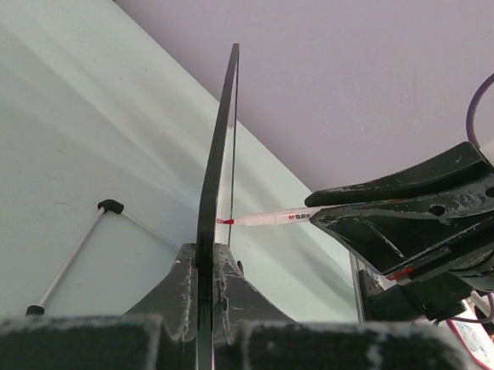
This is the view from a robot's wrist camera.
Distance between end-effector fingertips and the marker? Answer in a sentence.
Right now, the marker is 12.1 cm from the gripper tips.
